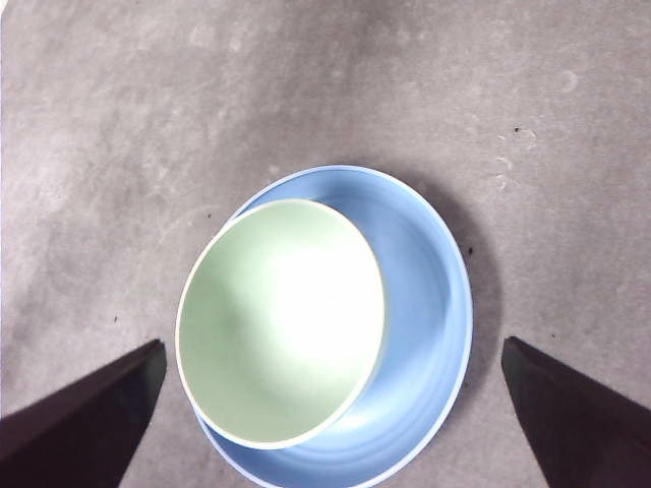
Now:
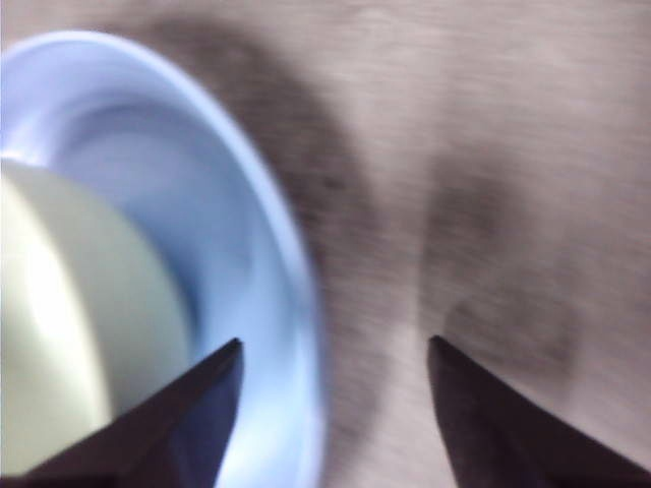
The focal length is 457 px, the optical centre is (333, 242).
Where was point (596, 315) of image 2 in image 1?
[608, 317]
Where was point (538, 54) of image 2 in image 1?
[579, 202]
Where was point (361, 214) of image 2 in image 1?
[486, 265]
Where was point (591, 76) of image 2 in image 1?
[603, 213]
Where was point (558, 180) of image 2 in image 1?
[589, 255]
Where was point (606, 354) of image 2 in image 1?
[614, 336]
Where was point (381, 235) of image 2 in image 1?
[497, 276]
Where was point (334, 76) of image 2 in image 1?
[476, 201]
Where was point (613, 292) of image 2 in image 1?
[616, 306]
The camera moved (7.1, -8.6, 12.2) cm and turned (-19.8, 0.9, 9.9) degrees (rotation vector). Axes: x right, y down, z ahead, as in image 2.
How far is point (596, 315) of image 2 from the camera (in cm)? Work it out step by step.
In image 1: (608, 317)
Lens distortion: small
With the camera's turn undone = (608, 317) rotated by (19.8, -0.9, -9.9) degrees = (599, 109)
Shift in y = 109 - 315 = -206 px
Pixels from centre = 109 - 242 = -133 px
Depth = (focal length × move down - pixels from centre × move ahead) / shift = (457 × (-8.6) - (-133) × 12.2) / (-206) = (-3930.2 - (-1622.6)) / (-206) = -2307.6 / (-206) = 11.2 cm
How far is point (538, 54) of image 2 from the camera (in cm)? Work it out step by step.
In image 1: (579, 202)
Lens distortion: small
With the camera's turn undone = (579, 202) rotated by (19.8, -0.9, -9.9) degrees = (571, -15)
Shift in y = -15 - 54 = -69 px
Pixels from centre = -15 - 242 = -257 px
Depth = (focal length × move down - pixels from centre × move ahead) / shift = (457 × (-8.6) - (-257) × 12.2) / (-69) = (-3930.2 - (-3135.4)) / (-69) = -794.8 / (-69) = 11.5 cm
